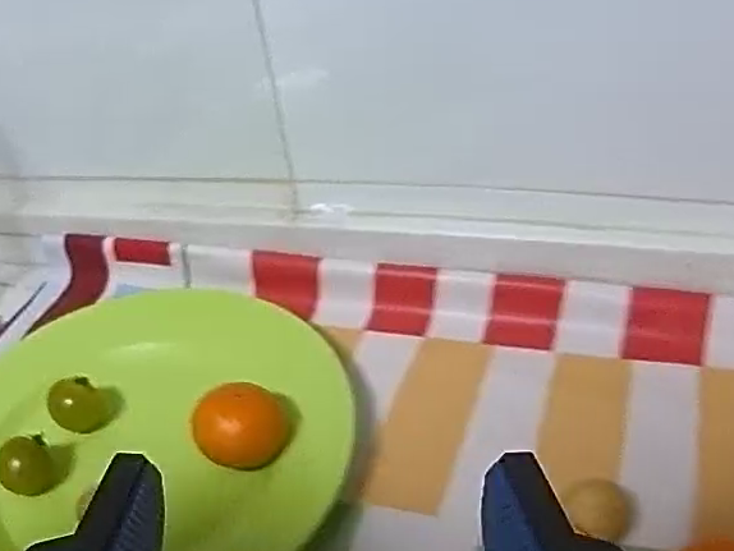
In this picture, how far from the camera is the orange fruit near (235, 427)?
The camera is 32.5 centimeters from the orange fruit near (235, 427).
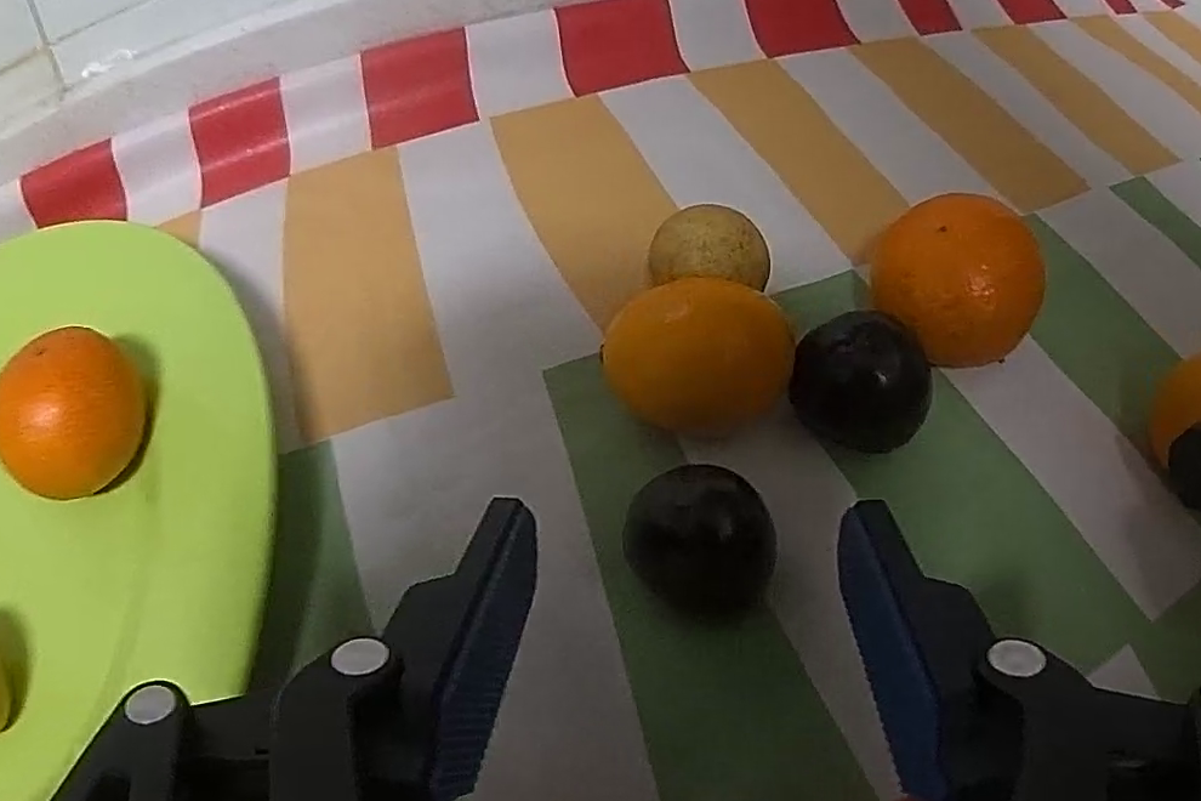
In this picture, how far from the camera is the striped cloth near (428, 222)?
The camera is 19.9 centimeters from the striped cloth near (428, 222).
